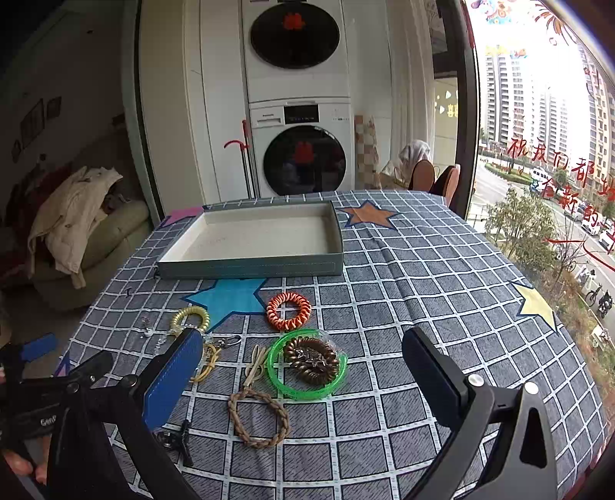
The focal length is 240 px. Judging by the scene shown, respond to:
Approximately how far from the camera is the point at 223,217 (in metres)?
0.505

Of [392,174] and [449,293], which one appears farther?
[392,174]

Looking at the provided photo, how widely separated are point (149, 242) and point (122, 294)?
0.186m

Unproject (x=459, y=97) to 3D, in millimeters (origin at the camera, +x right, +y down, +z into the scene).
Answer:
(777, -808, 740)

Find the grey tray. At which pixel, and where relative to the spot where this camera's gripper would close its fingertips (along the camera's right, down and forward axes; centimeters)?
(250, 270), offset (-7.2, -2.6, 19.8)

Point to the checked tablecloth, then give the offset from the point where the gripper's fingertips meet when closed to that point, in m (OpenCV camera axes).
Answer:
[423, 277], offset (0.175, -0.015, 0.179)

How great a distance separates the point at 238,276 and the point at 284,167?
1.153 meters

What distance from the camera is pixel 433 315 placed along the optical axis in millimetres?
247

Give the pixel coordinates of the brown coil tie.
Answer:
(312,360)

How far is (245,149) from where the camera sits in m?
1.081

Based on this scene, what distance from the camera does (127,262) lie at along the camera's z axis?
40.7 cm

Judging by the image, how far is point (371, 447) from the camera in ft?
0.460

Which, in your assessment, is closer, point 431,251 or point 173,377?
point 173,377

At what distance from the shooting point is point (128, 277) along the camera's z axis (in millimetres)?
368

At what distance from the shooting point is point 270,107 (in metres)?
1.125

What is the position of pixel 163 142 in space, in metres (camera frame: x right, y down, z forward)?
(-0.681, -0.600, 0.922)

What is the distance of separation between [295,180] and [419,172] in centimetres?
75.6

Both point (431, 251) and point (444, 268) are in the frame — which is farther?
point (431, 251)

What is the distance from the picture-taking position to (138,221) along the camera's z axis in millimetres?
1019

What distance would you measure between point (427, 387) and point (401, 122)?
139.7 cm
